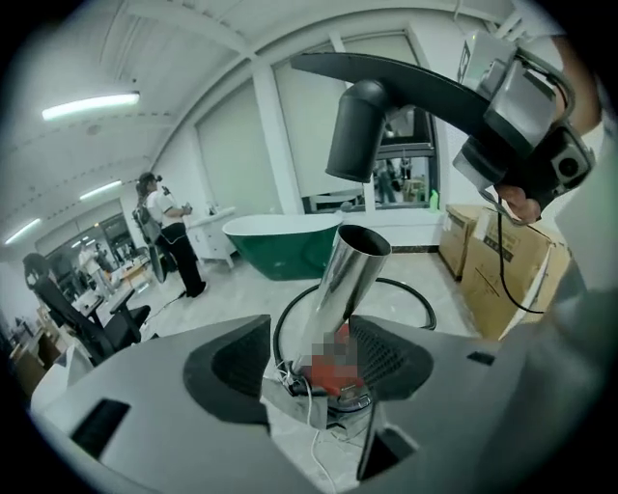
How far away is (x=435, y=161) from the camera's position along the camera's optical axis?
3.777ft

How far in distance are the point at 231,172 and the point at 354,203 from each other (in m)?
1.944

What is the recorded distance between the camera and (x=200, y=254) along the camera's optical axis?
210.8cm

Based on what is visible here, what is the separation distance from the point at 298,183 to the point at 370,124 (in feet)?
5.884

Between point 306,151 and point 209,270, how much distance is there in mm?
2199

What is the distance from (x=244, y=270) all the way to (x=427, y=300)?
1.966m

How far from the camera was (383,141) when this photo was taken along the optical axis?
4.128 feet

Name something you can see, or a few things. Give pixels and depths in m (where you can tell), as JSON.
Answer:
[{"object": "shiny metal wand", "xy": [341, 282]}, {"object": "green tub", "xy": [284, 240], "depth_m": 1.173}]

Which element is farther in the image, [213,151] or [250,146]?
[213,151]

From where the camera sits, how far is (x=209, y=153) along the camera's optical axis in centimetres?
192.9

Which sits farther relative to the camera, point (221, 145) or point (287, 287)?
point (221, 145)

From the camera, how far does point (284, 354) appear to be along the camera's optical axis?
75.6cm

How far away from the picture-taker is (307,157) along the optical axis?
5.081 feet

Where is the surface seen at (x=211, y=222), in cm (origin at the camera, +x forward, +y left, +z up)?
(171.5, 132.0, 28.2)

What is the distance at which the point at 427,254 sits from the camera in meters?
1.336

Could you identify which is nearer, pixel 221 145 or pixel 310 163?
pixel 310 163

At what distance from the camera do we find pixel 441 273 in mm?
1038

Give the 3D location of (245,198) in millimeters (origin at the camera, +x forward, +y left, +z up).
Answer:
(2040, 985, 685)
